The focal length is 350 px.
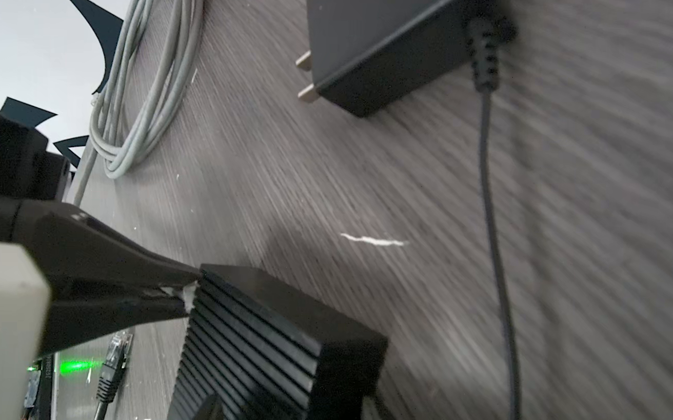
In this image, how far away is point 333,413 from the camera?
0.085 m

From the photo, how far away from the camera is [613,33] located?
8.3 centimetres

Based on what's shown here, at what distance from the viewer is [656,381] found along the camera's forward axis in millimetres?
68

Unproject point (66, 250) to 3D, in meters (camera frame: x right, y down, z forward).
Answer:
(-0.093, 0.013, 0.107)

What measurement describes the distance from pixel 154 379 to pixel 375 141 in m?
0.178

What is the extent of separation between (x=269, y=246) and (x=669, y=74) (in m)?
0.121

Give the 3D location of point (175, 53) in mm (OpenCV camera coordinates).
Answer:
(-123, -111, 251)

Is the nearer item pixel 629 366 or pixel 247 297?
pixel 629 366

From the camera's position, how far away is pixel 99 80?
47.3 centimetres

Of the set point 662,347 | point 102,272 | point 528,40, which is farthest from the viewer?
point 102,272

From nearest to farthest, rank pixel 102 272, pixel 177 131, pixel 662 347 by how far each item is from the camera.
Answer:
pixel 662 347, pixel 102 272, pixel 177 131

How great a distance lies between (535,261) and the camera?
3.26 inches

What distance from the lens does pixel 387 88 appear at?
0.353 ft

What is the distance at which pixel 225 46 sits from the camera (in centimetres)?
20.6

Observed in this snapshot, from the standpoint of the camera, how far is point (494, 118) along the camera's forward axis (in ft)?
0.310

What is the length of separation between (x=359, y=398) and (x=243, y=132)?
129 mm

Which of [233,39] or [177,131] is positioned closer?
[233,39]

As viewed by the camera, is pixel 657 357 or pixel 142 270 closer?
pixel 657 357

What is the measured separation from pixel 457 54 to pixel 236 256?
0.379 ft

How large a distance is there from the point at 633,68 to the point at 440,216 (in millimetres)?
47

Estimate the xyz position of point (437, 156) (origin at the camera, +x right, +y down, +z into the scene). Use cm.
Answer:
(2.8, -1.4, 10.2)

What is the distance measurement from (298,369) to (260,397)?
0.051ft

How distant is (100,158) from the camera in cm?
37.0
